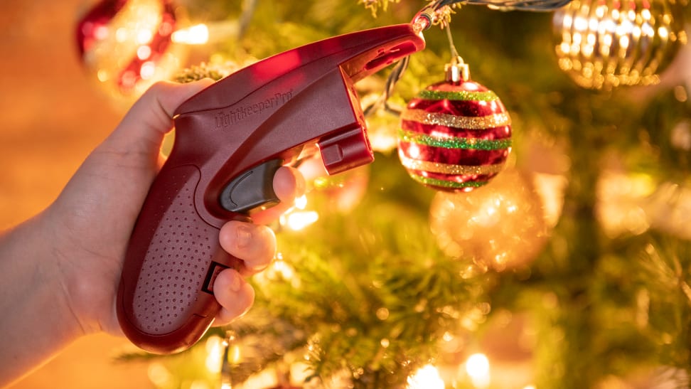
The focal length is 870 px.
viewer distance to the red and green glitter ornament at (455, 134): 16 inches.
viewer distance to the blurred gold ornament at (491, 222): 20 inches.
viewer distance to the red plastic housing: 17 inches.
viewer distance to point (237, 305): 18 inches.
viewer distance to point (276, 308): 20 inches.
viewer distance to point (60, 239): 20 inches.
